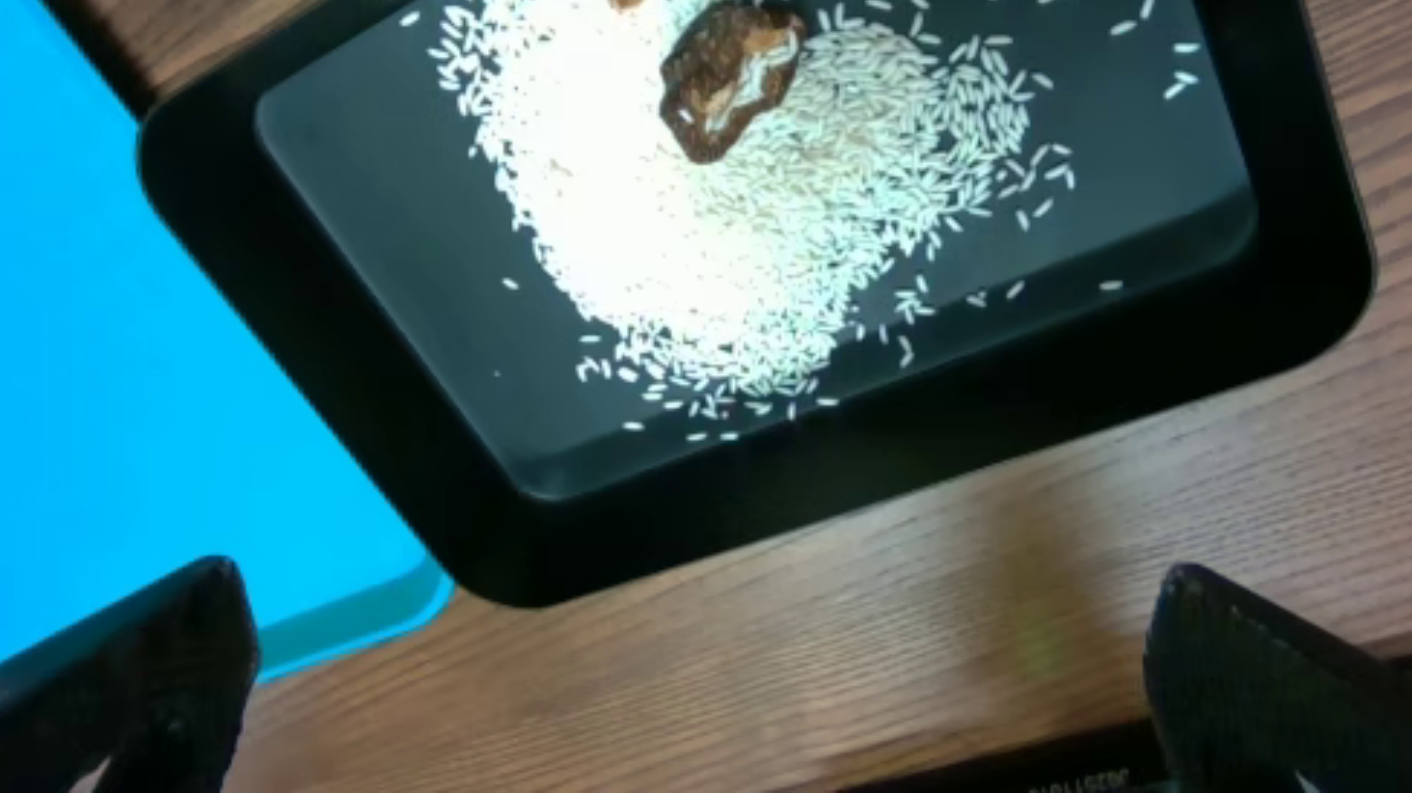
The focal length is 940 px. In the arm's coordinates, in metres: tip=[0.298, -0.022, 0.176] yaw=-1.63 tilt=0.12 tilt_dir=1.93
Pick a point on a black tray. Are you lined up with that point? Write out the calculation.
Black tray: pixel (328, 201)
Where the gripper would land: (769, 108)
Gap right in the image ≈ -0.133 m
Gap up in the image ≈ -0.038 m
Image right, in the arm's axes = (cos(yaw), sin(yaw)) = (cos(-1.63), sin(-1.63)) = (-0.059, -0.998)
Image up, in the arm's axes = (-sin(yaw), cos(yaw)) = (0.998, -0.059)
Move = gap right × image right + gap up × image up = -0.133 × (-0.059, -0.998) + (-0.038) × (0.998, -0.059) = (-0.030, 0.135) m
New position = tip + move = (0.298, -0.022) + (-0.030, 0.135) = (0.268, 0.113) m
Distance to move = √((-0.030)² + 0.135²) = 0.138 m
Lined up (within 0.02 m)? 0.138 ≥ 0.02, so no
